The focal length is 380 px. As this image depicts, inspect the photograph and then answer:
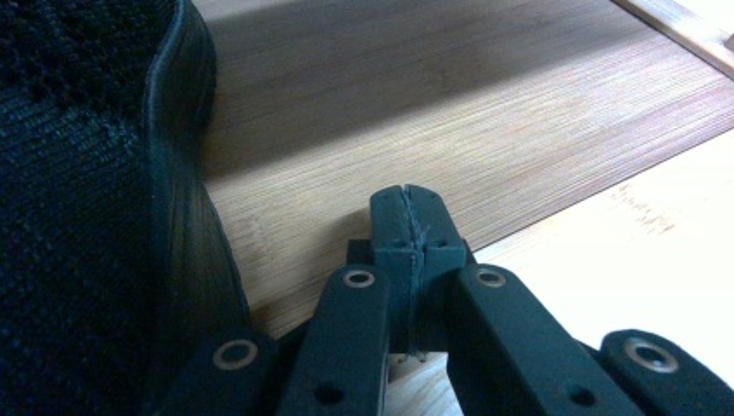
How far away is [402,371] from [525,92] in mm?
120

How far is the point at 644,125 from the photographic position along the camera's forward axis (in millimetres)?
142

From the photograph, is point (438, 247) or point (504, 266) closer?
point (438, 247)

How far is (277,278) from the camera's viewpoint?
0.110 meters

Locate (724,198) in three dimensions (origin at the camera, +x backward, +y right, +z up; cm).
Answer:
(-12.8, 12.2, 0.3)

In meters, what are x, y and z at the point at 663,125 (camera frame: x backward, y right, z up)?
(-0.142, 0.113, 0.032)

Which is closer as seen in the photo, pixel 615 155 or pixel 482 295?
pixel 482 295

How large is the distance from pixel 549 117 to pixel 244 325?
130mm

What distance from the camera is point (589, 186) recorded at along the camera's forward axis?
0.127 m

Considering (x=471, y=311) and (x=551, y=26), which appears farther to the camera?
(x=551, y=26)

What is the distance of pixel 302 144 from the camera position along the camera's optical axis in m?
0.137

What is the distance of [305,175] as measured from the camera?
0.130m

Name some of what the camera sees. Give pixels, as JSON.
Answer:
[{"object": "dark shoe", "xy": [78, 215]}]

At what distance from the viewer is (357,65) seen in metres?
0.160

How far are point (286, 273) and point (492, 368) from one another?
2.72 inches

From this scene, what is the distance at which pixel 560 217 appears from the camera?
12.1 cm

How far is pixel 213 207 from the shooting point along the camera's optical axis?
0.122 m

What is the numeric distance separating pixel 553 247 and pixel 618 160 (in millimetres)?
47
